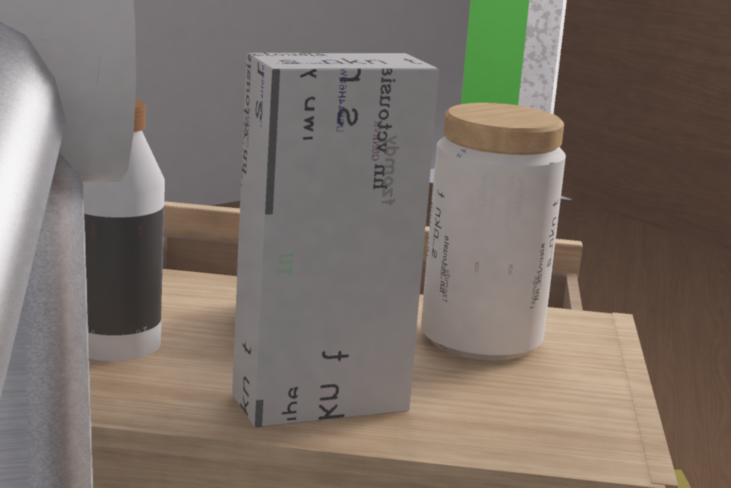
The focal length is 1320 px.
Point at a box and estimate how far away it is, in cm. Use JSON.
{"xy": [331, 233], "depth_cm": 63.9}
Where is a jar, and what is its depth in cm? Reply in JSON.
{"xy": [493, 230], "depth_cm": 73.2}
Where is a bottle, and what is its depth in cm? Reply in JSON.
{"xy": [126, 255], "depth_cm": 70.7}
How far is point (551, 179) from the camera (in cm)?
73.5
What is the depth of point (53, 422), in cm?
48.9
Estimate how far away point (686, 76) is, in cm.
480.0
